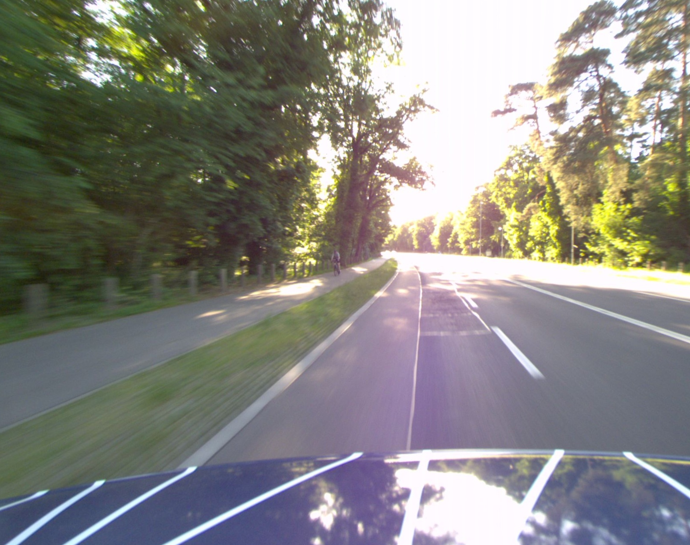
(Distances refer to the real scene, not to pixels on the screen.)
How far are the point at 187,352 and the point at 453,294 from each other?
9390 millimetres

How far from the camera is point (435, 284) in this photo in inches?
732

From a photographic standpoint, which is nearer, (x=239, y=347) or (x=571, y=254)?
(x=239, y=347)

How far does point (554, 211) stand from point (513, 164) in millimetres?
26126

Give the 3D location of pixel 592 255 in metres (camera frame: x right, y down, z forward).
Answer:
(22.62, -1.44, 31.80)

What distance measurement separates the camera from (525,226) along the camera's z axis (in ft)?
160

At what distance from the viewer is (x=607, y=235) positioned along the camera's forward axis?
27858mm

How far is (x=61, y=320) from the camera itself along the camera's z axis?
10.1 metres

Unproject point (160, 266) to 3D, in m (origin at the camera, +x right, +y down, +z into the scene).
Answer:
(-5.49, -0.24, 13.80)

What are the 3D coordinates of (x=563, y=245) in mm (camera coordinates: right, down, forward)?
(23181, -2832, 37530)

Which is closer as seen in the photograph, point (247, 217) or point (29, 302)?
point (29, 302)

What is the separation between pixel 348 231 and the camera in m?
36.6

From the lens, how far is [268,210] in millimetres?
17206

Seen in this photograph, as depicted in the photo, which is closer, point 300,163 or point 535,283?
point 535,283

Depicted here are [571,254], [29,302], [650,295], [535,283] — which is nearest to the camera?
[29,302]

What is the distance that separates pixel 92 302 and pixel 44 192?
292 cm

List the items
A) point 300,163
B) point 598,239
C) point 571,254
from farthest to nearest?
point 571,254, point 598,239, point 300,163

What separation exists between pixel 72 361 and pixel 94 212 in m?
6.11

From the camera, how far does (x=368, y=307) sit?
12.3 metres

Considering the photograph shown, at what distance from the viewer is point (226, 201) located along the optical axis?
1589cm

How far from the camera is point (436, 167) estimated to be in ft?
116

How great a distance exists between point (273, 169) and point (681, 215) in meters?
27.3

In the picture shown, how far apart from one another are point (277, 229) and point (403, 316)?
484 inches
